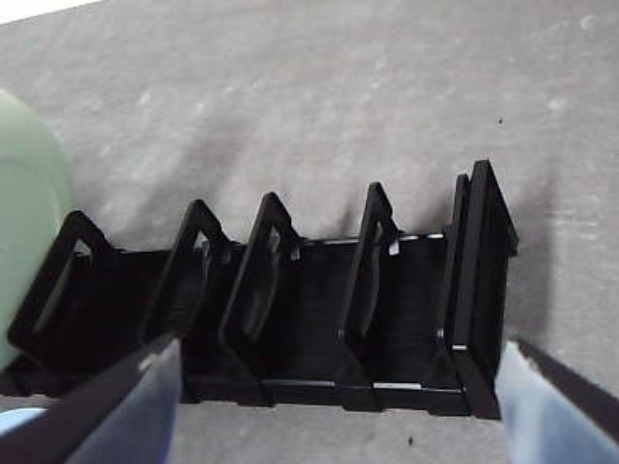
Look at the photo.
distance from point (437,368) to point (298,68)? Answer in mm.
It comes to 351 mm.
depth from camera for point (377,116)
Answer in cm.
About 56.6 cm from the camera.
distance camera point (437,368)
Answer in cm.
It's 38.9 cm away.
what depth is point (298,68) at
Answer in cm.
Maybe 64.7 cm.
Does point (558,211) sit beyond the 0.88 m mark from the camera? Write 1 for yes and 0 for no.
0
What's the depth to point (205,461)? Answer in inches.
Somewhere near 17.5 in.
